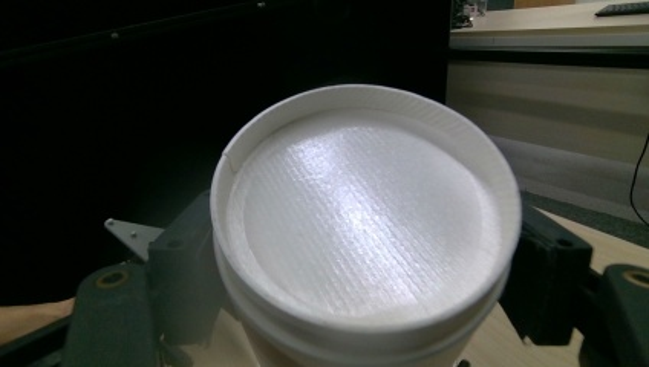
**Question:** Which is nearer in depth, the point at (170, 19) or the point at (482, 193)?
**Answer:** the point at (482, 193)

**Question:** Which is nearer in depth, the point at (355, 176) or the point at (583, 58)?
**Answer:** the point at (355, 176)

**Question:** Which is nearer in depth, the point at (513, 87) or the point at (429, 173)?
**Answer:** the point at (429, 173)

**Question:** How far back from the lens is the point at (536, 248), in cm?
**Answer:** 7.1 cm

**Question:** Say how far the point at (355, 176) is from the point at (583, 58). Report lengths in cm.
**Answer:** 132.5 cm

